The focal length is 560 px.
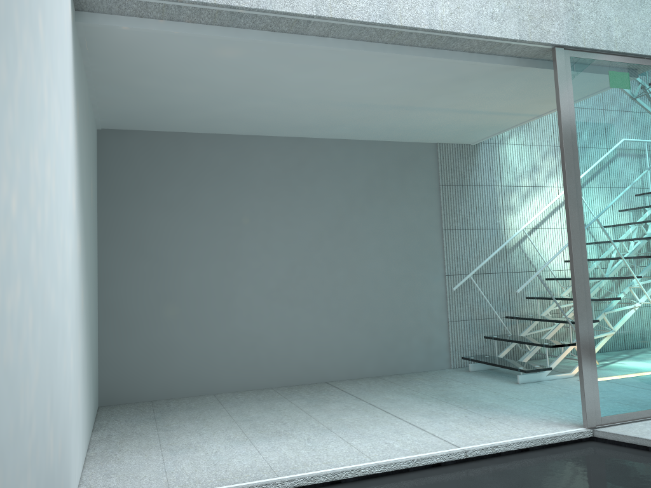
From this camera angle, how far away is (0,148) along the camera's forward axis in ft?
3.24

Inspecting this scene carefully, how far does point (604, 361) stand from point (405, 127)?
7.52 feet

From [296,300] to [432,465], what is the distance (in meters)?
2.10

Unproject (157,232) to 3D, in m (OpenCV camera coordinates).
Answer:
(-1.25, 0.06, 4.22)

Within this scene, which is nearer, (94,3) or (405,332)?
(94,3)

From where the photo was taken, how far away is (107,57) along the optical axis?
2.88 m

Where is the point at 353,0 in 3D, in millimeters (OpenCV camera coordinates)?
(135, -1070, 2688)

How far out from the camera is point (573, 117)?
3089 mm

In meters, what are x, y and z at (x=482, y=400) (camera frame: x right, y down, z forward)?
(1.01, 1.14, 3.64)

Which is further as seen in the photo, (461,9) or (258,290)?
(258,290)

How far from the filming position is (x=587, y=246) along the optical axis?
3033 mm

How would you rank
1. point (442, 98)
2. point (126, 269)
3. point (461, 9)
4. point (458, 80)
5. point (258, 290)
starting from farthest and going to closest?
1. point (258, 290)
2. point (126, 269)
3. point (442, 98)
4. point (458, 80)
5. point (461, 9)

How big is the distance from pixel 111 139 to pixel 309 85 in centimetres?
168

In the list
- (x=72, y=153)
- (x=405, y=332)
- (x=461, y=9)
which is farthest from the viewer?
(x=405, y=332)

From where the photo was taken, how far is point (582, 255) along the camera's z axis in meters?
3.01

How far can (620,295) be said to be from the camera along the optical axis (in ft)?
10.1

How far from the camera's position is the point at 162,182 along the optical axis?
14.0 feet

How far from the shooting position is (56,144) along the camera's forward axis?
1784 mm

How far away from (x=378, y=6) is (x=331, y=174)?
211 cm

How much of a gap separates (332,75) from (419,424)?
2.04m

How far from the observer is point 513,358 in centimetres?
512

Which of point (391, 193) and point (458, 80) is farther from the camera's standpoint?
point (391, 193)

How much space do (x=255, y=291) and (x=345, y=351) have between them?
89 centimetres
